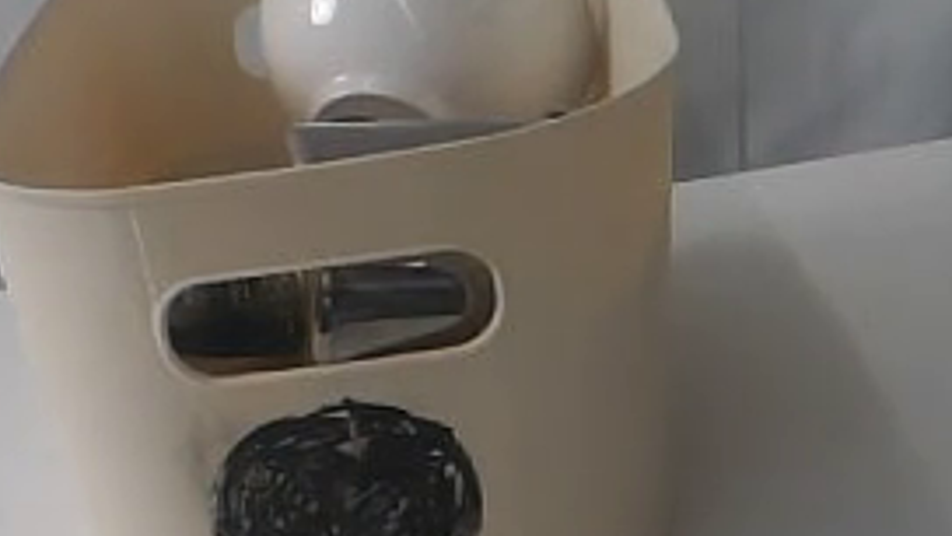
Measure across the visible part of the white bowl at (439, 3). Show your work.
Actual size ≈ 10.2 cm
Opposite edges: (260, 3), (586, 3)
Apparent size = 586 - 260 = 326 px
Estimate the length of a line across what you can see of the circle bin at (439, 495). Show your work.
Actual size ≈ 15.4 cm
Opposite edges: (27, 336), (667, 239)
Apparent size = √((667 - 27)² + (336 - 239)²) = 647 px
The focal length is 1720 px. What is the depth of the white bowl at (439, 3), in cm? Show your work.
Depth = focal length × actual size / apparent size = 1720 × 10.2 / 326 = 53.8 cm
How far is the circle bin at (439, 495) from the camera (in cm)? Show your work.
Depth = focal length × actual size / apparent size = 1720 × 15.4 / 647 = 40.9 cm
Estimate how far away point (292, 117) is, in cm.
55.5
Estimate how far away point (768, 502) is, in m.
0.495
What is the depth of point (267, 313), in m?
0.415
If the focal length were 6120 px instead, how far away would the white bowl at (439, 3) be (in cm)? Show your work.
Depth = focal length × actual size / apparent size = 6120 × 10.2 / 326 = 191.5 cm
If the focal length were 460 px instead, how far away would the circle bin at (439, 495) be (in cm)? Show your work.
Depth = focal length × actual size / apparent size = 460 × 15.4 / 647 = 10.9 cm
